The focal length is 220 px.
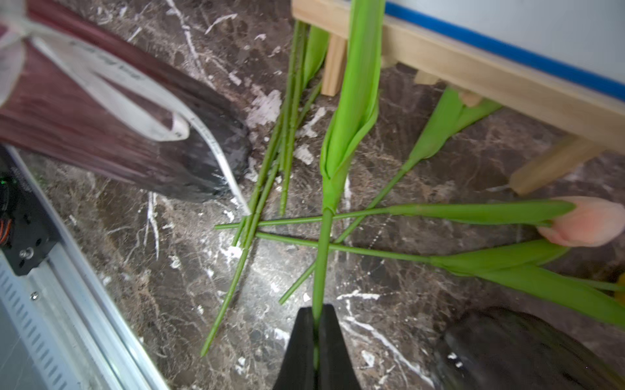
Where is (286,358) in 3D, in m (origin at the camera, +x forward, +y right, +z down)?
(0.068, -0.007, 0.047)

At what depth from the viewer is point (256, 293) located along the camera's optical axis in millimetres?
221

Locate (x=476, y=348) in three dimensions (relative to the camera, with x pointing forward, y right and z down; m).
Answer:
(0.152, 0.116, 0.100)

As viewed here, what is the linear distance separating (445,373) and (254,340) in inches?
6.56

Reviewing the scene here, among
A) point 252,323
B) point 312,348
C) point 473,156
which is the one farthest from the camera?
point 252,323

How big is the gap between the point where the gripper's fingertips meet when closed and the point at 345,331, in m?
0.129

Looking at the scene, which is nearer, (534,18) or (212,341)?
(534,18)

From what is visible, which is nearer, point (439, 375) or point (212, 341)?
point (439, 375)

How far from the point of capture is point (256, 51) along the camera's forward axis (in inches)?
9.43

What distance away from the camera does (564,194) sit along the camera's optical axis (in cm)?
17.5

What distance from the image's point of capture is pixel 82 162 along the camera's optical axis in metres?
0.120

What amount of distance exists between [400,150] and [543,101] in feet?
0.322

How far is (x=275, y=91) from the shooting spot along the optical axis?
0.232 meters

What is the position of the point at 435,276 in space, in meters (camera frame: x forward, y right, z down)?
(0.189, 0.109, 0.065)

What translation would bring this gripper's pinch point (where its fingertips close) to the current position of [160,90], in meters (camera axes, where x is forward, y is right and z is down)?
(0.018, -0.078, -0.102)

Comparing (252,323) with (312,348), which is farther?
(252,323)

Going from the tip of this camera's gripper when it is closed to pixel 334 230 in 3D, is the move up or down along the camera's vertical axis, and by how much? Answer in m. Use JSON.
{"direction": "up", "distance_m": 0.020}

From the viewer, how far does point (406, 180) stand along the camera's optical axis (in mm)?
200

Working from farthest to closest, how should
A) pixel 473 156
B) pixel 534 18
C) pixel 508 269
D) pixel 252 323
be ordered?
pixel 252 323 > pixel 473 156 > pixel 508 269 > pixel 534 18

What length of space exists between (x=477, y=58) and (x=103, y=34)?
19.3 cm

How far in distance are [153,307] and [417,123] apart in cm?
33.0

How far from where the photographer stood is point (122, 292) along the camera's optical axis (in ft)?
0.833

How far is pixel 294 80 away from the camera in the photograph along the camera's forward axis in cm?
21.1

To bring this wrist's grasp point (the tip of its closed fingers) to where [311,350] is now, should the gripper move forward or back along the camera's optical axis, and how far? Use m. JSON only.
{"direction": "back", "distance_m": 0.025}

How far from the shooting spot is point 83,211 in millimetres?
274

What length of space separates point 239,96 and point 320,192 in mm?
135

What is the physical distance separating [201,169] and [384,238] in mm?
164
